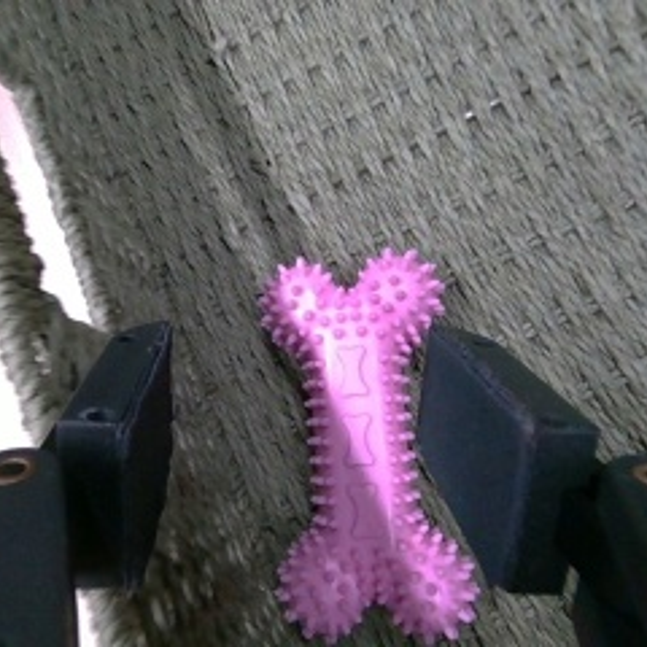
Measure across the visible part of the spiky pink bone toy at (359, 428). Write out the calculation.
Real size ~ 9.3 cm
Opposite edges: (343, 286), (379, 602)
Size in pixels = sqrt((379 - 343)**2 + (602 - 286)**2) = 318 px
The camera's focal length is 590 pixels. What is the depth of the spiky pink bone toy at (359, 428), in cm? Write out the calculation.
Distance = focal length * real size / size in pixels = 590 * 9.3 / 318 = 17.3 cm
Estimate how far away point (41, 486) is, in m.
0.07
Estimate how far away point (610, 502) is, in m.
0.06
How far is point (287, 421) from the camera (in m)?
0.21
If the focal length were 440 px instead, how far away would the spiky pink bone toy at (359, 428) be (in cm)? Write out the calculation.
Distance = focal length * real size / size in pixels = 440 * 9.3 / 318 = 12.9 cm
